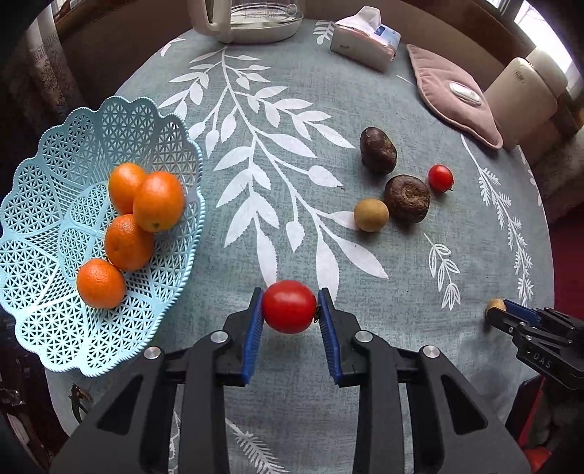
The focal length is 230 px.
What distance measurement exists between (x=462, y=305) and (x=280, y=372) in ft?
0.583

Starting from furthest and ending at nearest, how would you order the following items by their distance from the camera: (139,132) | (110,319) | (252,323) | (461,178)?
1. (461,178)
2. (139,132)
3. (110,319)
4. (252,323)

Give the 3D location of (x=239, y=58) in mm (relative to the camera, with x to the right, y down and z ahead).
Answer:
(-65, -236, 219)

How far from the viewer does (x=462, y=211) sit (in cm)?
19.0

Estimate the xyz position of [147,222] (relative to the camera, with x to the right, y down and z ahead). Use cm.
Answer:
(-8.8, -1.0, 11.8)

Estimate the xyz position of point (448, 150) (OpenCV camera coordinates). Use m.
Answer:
(0.195, -0.108, 0.210)

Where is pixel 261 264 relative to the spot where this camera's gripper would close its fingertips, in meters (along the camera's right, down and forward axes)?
(-0.020, -0.017, 0.027)

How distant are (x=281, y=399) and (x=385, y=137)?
22.6cm

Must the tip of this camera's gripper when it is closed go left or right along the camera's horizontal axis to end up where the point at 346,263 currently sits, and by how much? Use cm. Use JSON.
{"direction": "right", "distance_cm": 4.3}

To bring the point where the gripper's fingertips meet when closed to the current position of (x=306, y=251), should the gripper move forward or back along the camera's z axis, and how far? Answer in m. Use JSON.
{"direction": "forward", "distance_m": 0.032}

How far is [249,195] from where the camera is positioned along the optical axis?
0.170 meters

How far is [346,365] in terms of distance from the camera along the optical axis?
0.066m

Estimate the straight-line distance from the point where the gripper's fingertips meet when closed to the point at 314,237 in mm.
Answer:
54

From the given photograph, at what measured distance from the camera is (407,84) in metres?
0.243

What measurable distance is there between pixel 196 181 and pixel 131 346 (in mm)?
108

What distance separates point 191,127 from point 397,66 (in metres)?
0.341

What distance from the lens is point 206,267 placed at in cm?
15.2

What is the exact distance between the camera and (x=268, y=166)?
179 mm

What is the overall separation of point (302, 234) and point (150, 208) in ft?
0.350

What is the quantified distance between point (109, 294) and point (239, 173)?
0.444ft

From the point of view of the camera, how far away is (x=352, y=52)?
0.773 ft

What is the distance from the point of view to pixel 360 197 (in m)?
0.180

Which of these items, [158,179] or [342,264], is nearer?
[158,179]

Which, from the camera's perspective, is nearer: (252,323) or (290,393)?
(252,323)

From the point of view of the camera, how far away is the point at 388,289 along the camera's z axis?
0.528ft

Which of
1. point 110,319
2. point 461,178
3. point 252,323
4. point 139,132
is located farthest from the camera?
point 461,178

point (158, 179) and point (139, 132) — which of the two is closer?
point (158, 179)
